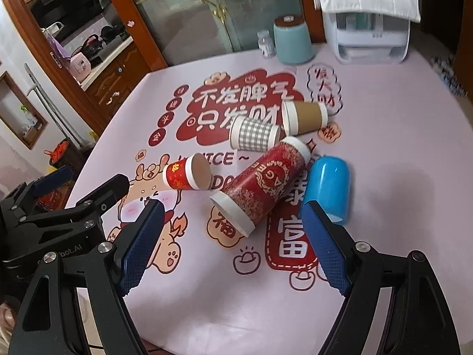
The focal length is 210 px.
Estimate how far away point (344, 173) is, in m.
0.296
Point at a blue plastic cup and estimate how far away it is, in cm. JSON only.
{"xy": [328, 188], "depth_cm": 28.4}
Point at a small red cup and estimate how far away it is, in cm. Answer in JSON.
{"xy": [187, 176], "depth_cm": 37.8}
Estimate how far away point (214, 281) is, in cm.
30.1
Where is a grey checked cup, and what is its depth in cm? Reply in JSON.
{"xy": [253, 134], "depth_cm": 39.6}
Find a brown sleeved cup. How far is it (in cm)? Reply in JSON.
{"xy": [305, 116], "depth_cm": 39.0}
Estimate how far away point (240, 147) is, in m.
0.423
